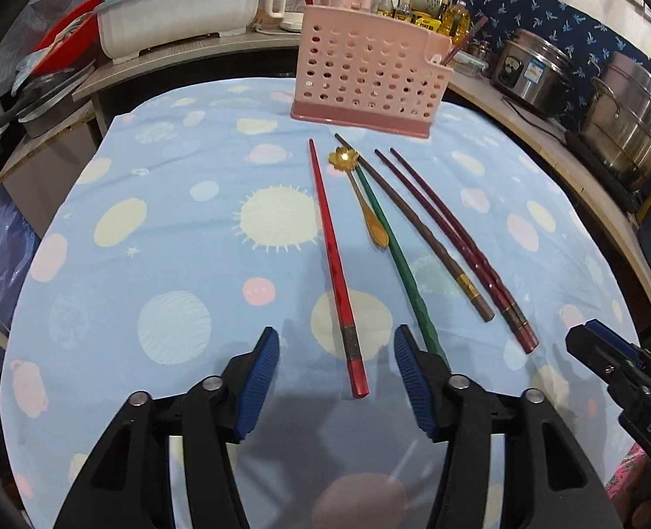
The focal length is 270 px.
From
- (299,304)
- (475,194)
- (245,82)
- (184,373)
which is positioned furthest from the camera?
(245,82)

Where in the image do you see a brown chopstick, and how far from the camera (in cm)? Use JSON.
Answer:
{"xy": [424, 232], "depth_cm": 19.8}

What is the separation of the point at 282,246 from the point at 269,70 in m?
0.572

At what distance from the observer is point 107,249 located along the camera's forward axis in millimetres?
154

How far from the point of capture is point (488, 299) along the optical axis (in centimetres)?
17.2

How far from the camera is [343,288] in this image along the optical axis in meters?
0.160

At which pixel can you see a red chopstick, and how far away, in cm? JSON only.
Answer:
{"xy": [332, 256], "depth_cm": 17.3}

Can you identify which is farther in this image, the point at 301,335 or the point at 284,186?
the point at 284,186

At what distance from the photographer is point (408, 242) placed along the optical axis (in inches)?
7.62

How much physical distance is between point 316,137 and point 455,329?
229 mm

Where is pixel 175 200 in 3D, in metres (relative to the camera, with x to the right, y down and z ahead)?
(-0.121, -0.051, 0.189)

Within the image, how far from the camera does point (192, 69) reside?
40.1 centimetres

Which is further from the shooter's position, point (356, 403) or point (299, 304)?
point (299, 304)

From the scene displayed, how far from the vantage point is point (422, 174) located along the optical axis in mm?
251

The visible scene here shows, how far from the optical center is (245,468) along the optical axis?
0.321 ft

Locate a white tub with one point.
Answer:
(177, 11)

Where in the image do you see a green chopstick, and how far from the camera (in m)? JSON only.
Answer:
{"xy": [400, 264], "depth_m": 0.177}

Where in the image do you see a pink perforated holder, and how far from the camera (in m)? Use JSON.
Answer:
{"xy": [365, 68], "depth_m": 0.238}

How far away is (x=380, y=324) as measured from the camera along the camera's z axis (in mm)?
153

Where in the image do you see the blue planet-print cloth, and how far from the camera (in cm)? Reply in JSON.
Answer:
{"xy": [169, 221], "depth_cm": 17.6}

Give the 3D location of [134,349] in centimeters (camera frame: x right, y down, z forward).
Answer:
(-11.1, 4.9, 12.1)

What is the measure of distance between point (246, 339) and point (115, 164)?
24.7cm

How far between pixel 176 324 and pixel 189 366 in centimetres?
2.6
